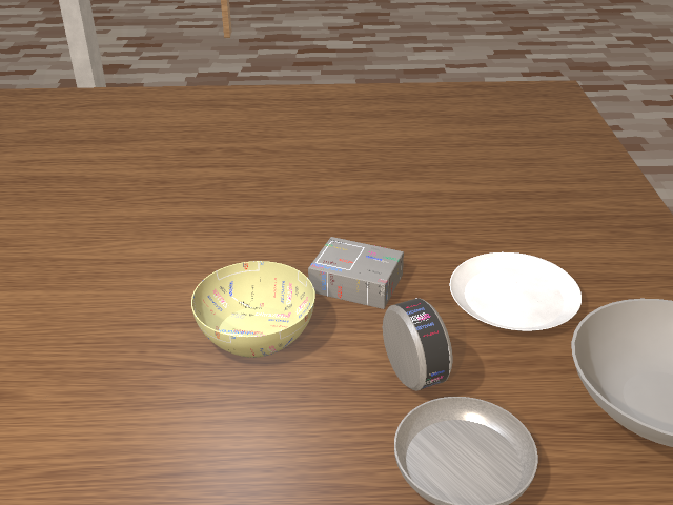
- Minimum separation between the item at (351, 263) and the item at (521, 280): 0.06 meters
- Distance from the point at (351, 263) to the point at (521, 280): 0.20 meters
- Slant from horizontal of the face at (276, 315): 2 degrees
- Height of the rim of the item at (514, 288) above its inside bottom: 0.01 meters
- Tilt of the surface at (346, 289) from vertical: 0 degrees
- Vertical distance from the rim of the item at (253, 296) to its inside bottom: 0.05 meters
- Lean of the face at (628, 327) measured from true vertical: 39 degrees
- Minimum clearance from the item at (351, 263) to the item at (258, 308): 0.03 meters
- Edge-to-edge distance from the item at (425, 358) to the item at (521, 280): 0.08 meters
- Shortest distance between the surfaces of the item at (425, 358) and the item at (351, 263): 0.07 meters
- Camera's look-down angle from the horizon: 34 degrees
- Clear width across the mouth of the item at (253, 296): 0.13 meters
